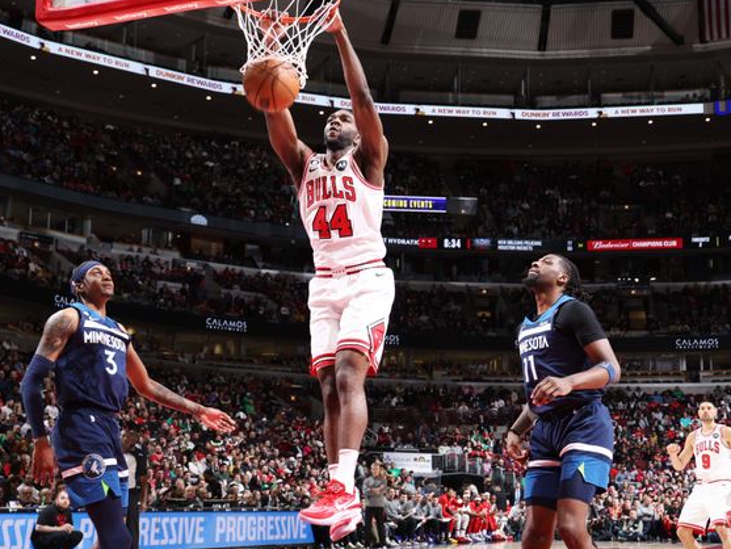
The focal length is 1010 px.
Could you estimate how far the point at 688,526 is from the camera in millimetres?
11606

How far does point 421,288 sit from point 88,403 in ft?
121

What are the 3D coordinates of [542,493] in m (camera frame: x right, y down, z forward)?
(1.04, 1.29, 6.02)

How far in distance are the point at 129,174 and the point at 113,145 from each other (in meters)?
1.62

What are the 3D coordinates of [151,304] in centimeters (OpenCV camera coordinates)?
(-704, 97, 3329)

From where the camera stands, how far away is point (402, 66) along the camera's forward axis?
39.7 meters

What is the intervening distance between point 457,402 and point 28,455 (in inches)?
878

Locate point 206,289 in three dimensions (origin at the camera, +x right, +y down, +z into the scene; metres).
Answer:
(-5.80, 0.55, 36.95)

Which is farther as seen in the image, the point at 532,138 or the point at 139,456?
the point at 532,138

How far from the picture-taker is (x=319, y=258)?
16.9 ft

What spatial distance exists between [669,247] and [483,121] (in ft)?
30.0

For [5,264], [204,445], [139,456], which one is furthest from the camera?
[5,264]

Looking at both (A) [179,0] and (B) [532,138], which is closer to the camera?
(A) [179,0]

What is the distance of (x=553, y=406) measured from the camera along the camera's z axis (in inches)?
241

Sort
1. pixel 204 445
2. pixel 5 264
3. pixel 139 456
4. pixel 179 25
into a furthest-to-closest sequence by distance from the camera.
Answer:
pixel 179 25
pixel 5 264
pixel 204 445
pixel 139 456

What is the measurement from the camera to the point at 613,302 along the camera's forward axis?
42.7 metres

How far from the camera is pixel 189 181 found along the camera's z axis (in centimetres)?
3807

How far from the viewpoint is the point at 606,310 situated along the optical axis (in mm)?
41889

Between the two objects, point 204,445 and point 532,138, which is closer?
point 204,445

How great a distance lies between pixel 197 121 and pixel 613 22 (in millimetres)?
16524

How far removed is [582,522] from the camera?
5.74 metres

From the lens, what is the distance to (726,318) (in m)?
40.4

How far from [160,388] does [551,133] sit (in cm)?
3688
